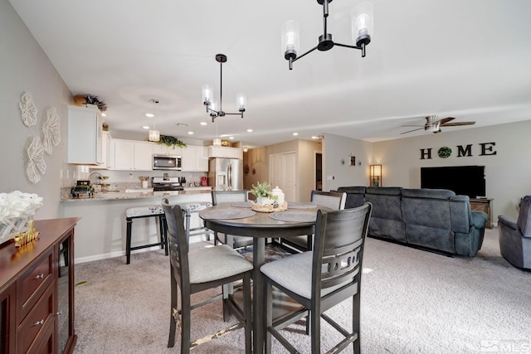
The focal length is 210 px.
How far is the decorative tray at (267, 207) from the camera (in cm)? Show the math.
Edge pixels: (250, 207), (287, 207)
Physical span ≈ 31.2 cm
Span in pixels = 287 - 250 = 37 px
Distance from the camera = focal length * physical span / span in pixels = 210 * 31.2 / 37 = 177.1 cm
